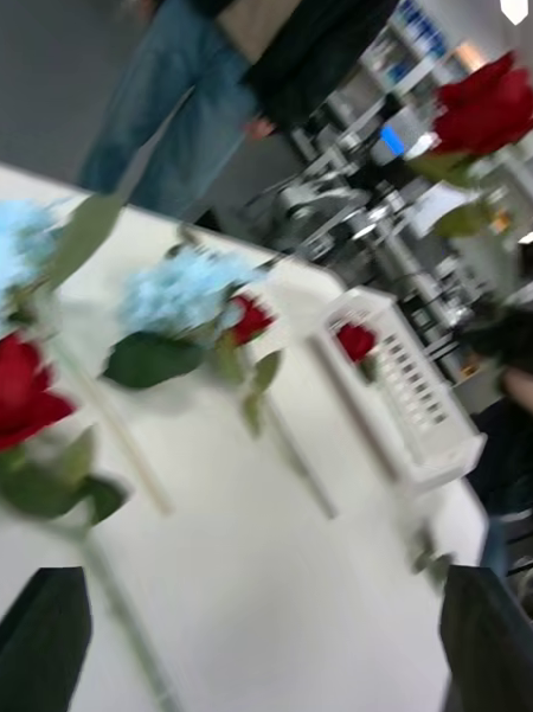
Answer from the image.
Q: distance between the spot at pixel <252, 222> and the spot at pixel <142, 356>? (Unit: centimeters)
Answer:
271.3 cm
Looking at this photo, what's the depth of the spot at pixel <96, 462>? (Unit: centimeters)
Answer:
37.1 cm
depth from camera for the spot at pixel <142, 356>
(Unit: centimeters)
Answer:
44.7 cm
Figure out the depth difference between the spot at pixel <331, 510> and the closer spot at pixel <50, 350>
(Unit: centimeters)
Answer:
19.8 cm
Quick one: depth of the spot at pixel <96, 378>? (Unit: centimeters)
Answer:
41.8 cm
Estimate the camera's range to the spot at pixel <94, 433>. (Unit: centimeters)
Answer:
38.0 cm
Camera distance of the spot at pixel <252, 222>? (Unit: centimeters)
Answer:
301.5 cm
